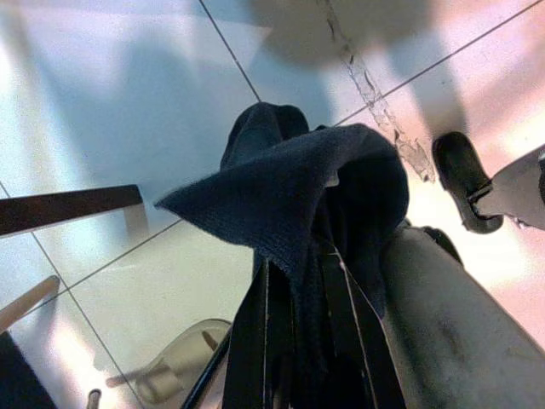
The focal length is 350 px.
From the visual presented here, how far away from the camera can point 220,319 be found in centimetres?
75.7

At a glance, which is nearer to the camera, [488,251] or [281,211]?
[281,211]

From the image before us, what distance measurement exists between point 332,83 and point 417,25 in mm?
171

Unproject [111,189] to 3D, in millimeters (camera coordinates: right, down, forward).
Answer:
(-297, -26, 633)

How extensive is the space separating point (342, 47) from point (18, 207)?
0.556 metres

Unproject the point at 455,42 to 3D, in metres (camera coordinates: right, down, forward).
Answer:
(0.314, -0.280, 0.597)

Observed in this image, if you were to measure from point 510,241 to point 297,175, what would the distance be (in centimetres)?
71.1

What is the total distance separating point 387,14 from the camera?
0.598m

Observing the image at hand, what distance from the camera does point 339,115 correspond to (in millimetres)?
638

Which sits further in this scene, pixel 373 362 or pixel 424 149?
pixel 424 149

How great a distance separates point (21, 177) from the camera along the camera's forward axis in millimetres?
761

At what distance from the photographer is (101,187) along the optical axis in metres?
0.731

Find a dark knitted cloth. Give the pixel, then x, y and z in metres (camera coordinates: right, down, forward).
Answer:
[316, 187], at (0.010, -0.004, 0.081)

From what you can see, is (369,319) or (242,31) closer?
(369,319)

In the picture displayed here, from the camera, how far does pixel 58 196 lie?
500 mm

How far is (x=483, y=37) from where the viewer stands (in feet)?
1.937

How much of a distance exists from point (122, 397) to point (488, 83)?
101.5 centimetres

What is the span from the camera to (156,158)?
707mm
